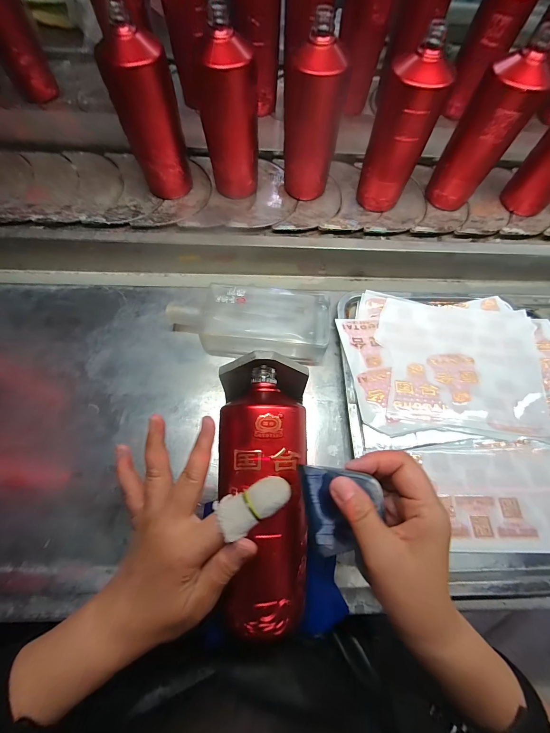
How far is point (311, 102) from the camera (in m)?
0.41
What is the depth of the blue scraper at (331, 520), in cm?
23.2
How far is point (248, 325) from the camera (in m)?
0.40
